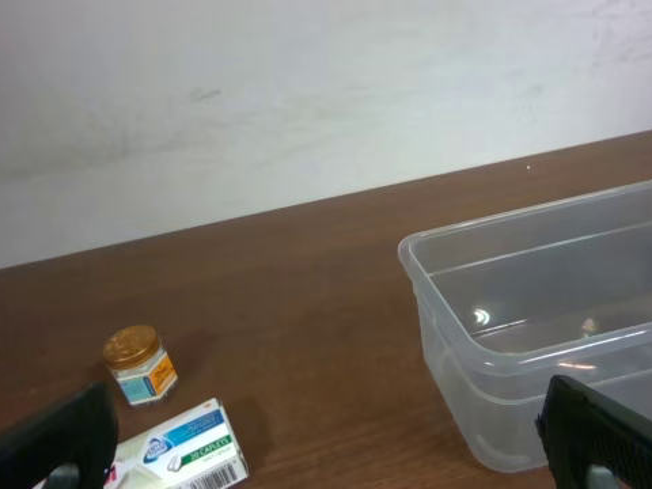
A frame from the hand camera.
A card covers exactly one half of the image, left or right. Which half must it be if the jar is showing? Right
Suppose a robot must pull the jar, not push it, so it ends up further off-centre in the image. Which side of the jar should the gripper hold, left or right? Left
